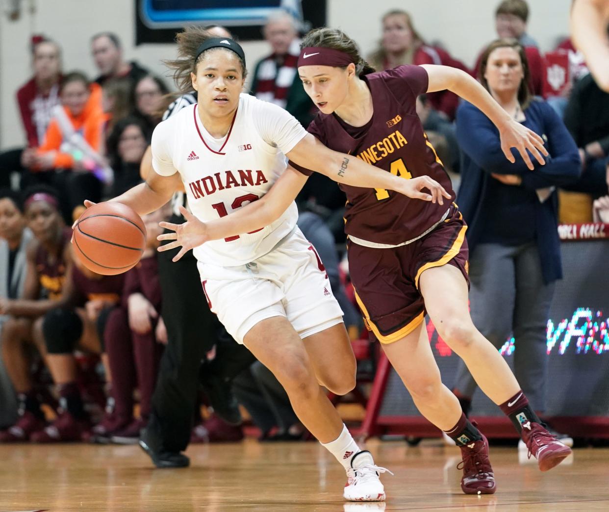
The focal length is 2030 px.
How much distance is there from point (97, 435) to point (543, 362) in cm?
488

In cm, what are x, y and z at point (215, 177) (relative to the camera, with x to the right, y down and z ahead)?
(-39, -34, 883)

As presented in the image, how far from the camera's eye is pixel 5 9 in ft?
78.4

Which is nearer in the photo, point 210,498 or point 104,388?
point 210,498

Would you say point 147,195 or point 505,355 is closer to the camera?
point 147,195

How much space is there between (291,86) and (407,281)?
8.70 metres

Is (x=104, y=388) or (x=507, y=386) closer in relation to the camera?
(x=507, y=386)

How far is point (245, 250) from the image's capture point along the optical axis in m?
9.03

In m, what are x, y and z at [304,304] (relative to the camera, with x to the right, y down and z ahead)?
(0.00, 0.21, 8.89)

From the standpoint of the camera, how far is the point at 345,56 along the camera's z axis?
8383mm

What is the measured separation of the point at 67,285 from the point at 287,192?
26.4 ft

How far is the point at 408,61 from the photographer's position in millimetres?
16984

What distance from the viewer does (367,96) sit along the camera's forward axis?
859cm

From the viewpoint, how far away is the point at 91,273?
52.2ft

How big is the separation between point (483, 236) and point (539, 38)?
22.7 feet

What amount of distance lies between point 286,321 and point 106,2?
14822 mm

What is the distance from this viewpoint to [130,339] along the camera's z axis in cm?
1528

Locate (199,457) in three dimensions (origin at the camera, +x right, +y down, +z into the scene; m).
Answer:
(-0.65, 1.26, 12.69)

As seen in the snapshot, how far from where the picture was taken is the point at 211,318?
37.0ft

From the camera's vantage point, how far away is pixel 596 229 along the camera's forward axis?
12.3 metres

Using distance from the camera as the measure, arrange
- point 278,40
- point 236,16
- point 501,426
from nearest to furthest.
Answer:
point 501,426 → point 278,40 → point 236,16

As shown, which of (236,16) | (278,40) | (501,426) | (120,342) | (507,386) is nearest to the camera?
(507,386)

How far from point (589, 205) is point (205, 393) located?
3346 millimetres
